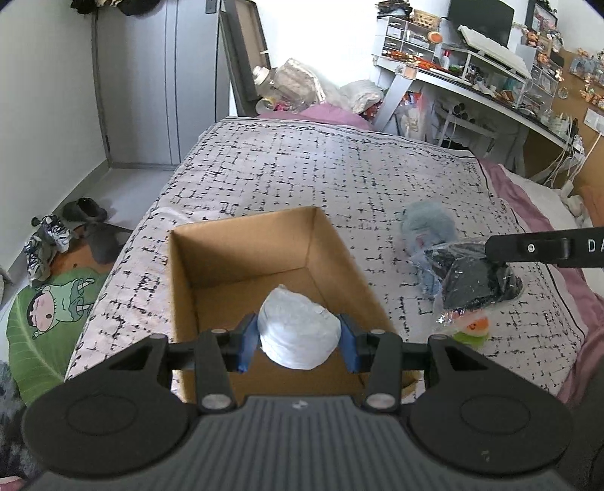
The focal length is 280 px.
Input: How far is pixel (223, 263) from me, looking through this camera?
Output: 0.295 m from the camera.
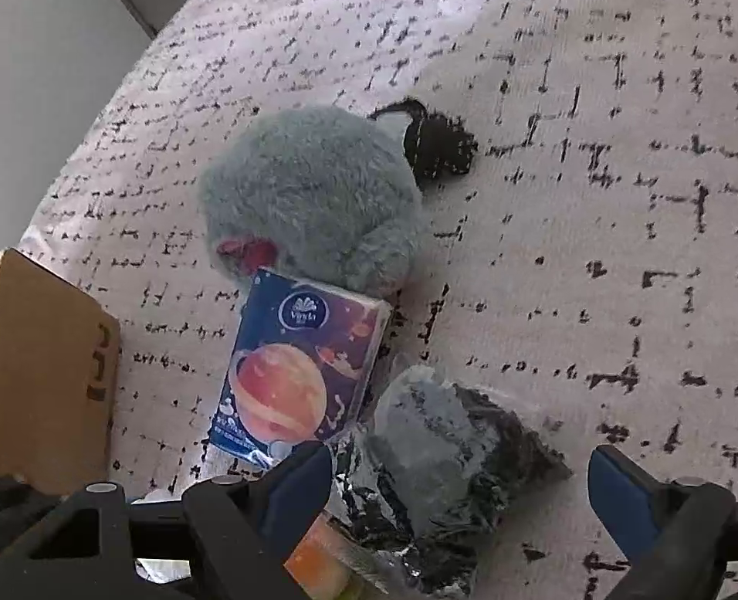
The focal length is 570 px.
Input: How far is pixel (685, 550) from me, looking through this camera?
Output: 0.063 m from the camera.
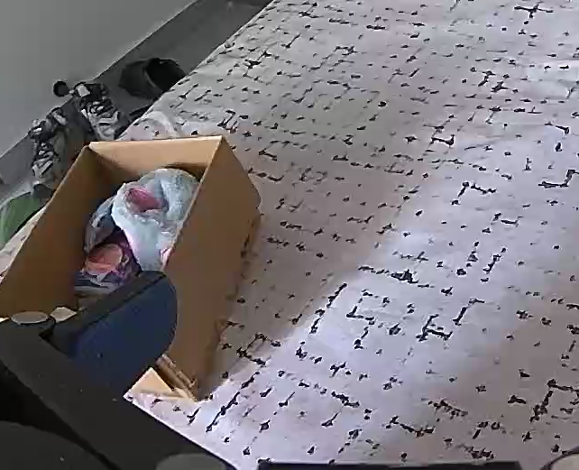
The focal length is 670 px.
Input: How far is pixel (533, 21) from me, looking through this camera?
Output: 0.708 m from the camera.
